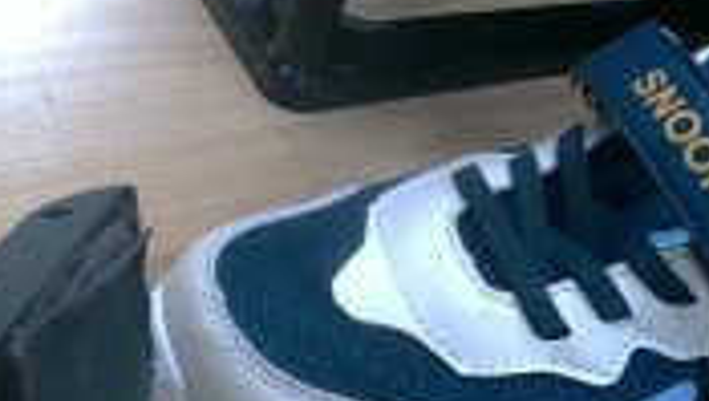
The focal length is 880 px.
Seen from the camera, which is farther off, pixel x=666, y=95 or pixel x=334, y=2?
a: pixel x=666, y=95 b: pixel x=334, y=2
b
Order pixel x=313, y=204 and pixel x=22, y=2 by distance to the camera: which is closest?
a: pixel x=313, y=204 b: pixel x=22, y=2
a
Pixel x=216, y=18 or pixel x=83, y=326: which one is nearer the camera?
a: pixel x=216, y=18 b: pixel x=83, y=326
b
How far is pixel x=83, y=326 away from pixel x=216, y=18?
a: 14.8 inches b: 9.3 inches
b
